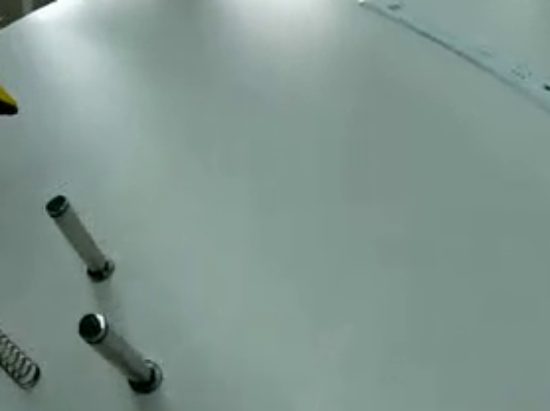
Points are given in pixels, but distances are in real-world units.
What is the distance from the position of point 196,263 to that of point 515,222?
0.19 m

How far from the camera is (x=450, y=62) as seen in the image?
0.36 m

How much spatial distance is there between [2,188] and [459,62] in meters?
0.41

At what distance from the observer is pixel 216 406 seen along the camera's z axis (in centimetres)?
17.1

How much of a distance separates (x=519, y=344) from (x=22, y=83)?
50.9cm

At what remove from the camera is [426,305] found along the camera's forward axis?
0.648ft

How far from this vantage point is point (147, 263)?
22.6 centimetres

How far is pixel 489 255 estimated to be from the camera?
21.4 centimetres

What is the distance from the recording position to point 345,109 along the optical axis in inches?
12.07

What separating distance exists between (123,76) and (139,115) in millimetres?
81

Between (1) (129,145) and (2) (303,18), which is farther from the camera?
(2) (303,18)

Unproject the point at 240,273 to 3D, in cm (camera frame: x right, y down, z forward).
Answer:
(-1.8, 3.6, 21.7)

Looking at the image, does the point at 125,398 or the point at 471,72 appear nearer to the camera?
the point at 125,398

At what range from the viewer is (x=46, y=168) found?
292 mm

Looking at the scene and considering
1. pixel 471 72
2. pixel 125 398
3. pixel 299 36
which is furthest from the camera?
pixel 299 36

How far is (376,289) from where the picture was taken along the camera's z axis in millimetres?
206

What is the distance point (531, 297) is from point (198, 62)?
0.33 m

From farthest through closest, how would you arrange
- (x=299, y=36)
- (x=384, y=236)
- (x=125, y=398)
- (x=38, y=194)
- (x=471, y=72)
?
(x=299, y=36) → (x=471, y=72) → (x=38, y=194) → (x=384, y=236) → (x=125, y=398)

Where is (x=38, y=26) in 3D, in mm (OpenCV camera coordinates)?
(-359, -287, 534)

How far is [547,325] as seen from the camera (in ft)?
0.60

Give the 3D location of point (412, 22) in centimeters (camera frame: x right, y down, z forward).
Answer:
(15.0, -20.3, 41.4)

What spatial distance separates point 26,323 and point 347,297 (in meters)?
0.18

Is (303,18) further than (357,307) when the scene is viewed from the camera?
Yes
